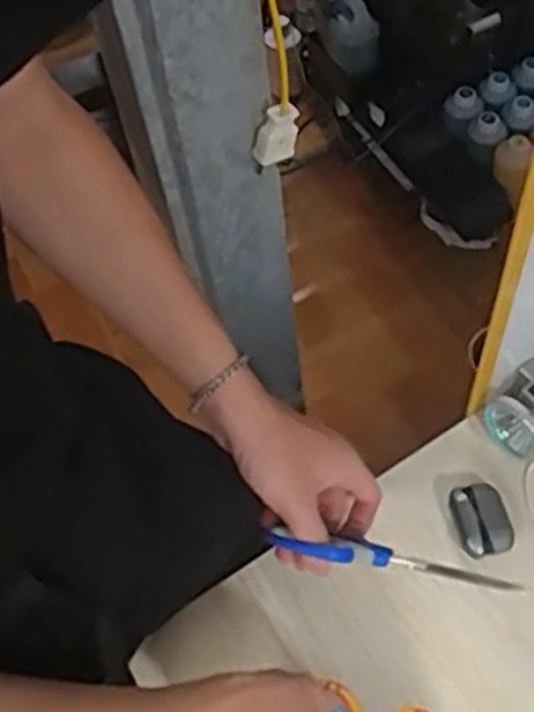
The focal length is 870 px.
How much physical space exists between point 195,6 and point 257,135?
132mm

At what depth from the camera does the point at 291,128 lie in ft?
2.066

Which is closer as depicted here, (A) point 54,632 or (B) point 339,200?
(A) point 54,632

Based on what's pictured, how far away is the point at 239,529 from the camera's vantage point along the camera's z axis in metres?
0.735

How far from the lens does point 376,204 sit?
6.550 ft

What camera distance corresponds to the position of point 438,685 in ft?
2.372

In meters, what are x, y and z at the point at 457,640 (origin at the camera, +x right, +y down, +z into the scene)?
(0.156, 0.230, 0.740)

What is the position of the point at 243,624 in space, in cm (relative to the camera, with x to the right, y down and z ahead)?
(-1.9, 22.0, 75.7)

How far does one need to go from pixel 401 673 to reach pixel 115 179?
455 mm

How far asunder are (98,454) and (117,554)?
6.7 centimetres

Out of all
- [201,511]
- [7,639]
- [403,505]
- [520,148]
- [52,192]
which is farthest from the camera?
[520,148]

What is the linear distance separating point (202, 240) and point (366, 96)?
1.363 m

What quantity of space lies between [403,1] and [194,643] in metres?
1.407

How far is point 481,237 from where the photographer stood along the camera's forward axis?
1.857 metres

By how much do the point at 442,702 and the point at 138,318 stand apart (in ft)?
1.279

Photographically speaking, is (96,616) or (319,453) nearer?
(96,616)

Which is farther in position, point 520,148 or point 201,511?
point 520,148

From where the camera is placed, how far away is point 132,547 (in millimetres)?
607

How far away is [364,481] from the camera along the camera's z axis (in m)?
0.666

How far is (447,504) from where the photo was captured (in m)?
0.789

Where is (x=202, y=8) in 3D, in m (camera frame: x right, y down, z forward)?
(-0.041, -0.217, 0.525)

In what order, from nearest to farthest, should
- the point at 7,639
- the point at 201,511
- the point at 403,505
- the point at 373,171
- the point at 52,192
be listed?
the point at 7,639 < the point at 52,192 < the point at 201,511 < the point at 403,505 < the point at 373,171

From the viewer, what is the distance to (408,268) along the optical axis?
1.945 metres
